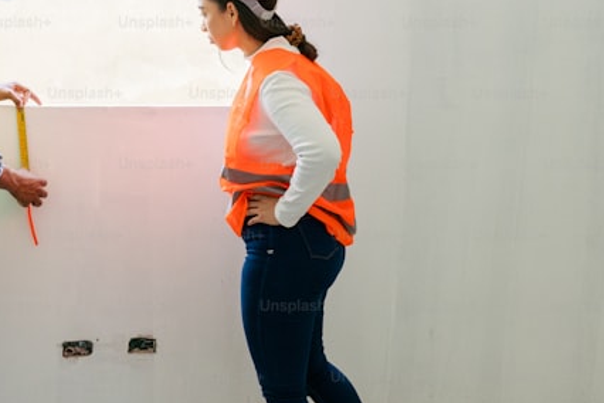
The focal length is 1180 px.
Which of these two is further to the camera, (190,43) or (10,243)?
(190,43)

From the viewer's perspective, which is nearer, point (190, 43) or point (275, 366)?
point (275, 366)

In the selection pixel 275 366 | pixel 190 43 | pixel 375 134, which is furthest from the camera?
pixel 190 43

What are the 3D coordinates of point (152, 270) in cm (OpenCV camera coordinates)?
(-47, 22, 369)

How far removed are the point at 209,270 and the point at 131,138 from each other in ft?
1.61

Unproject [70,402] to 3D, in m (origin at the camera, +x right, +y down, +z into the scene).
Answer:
(-0.72, 0.62, 3.64)

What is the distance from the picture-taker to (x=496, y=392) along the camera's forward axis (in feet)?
13.5

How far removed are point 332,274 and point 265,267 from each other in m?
0.21

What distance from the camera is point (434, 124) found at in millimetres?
3930

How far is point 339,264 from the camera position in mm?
3336

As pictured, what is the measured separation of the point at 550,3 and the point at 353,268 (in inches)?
43.9

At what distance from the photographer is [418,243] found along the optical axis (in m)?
3.95

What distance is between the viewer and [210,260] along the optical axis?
3.75m

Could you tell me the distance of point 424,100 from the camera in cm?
391

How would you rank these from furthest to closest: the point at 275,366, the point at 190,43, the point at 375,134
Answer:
the point at 190,43
the point at 375,134
the point at 275,366

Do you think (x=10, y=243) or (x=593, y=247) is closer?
(x=10, y=243)

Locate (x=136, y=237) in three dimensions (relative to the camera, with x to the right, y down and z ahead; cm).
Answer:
(-52, 11, 366)

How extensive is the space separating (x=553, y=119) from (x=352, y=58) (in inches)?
29.9

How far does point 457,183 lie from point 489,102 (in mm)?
292

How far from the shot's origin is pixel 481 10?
155 inches

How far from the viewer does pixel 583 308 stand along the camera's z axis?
4.18 meters

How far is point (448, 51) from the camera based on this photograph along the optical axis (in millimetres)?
3920

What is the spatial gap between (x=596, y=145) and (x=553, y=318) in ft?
2.01
